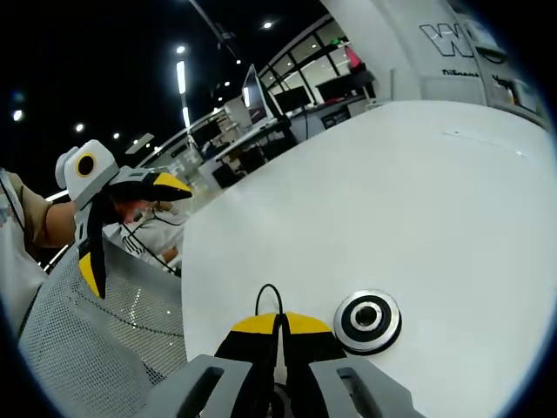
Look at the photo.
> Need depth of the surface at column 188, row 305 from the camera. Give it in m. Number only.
0.197
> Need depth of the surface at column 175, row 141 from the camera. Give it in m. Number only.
3.860
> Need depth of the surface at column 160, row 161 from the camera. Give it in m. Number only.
3.922
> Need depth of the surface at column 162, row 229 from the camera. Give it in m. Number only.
0.840
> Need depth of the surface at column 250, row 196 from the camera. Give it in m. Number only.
0.388
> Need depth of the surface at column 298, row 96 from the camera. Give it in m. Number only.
2.118
